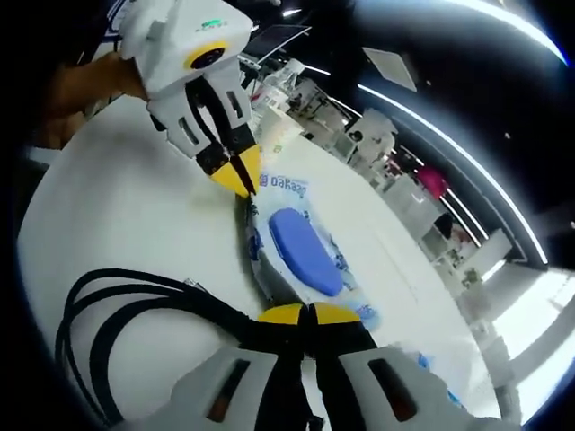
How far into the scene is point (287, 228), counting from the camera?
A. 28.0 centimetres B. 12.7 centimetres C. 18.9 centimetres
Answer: C. 18.9 centimetres
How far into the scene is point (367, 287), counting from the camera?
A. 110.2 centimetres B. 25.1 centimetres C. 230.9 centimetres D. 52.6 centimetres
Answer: B. 25.1 centimetres
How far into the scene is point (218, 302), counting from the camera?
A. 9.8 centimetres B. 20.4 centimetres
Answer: A. 9.8 centimetres
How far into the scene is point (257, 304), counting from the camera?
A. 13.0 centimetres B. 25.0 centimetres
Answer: A. 13.0 centimetres
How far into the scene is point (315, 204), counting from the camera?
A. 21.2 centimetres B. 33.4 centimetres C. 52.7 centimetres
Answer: B. 33.4 centimetres
